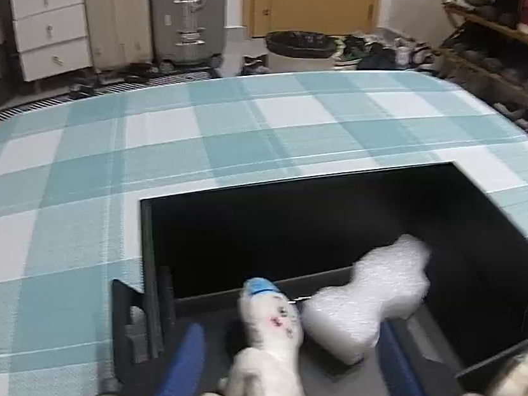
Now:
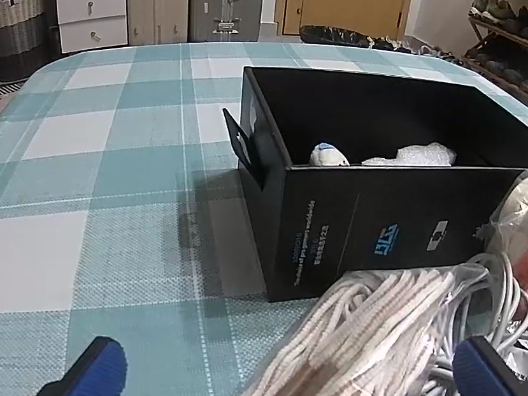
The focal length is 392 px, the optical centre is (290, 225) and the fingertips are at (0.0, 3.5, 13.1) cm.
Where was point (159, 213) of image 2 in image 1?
[79, 380]
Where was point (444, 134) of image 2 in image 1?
[414, 212]
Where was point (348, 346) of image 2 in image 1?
out of view
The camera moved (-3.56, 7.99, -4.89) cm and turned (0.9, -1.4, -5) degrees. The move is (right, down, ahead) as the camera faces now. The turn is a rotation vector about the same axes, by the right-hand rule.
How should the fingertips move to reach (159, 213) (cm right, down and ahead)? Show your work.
In image 1: (79, 380)
Lens distortion: too large to triangulate
Depth ≈ 22.2 cm
Right of the camera ≈ -7.7 cm
Down from the camera ≈ -0.7 cm
Offset = (right, down, depth) - fingertips = (-7.7, -0.7, 22.2) - (0.0, 3.5, 13.1) = (-7.7, -4.2, 9.1) cm
Between the fingers? no
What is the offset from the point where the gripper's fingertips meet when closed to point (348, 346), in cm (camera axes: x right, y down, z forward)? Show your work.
In image 1: out of view, so can't triangulate
Depth ≈ 12.4 cm
Right of the camera ≈ 1.9 cm
Down from the camera ≈ 4.0 cm
Offset = (right, down, depth) - fingertips = (1.9, 4.0, 12.4) - (0.0, 3.5, 13.1) = (1.9, 0.5, -0.7) cm
Between the fingers? yes
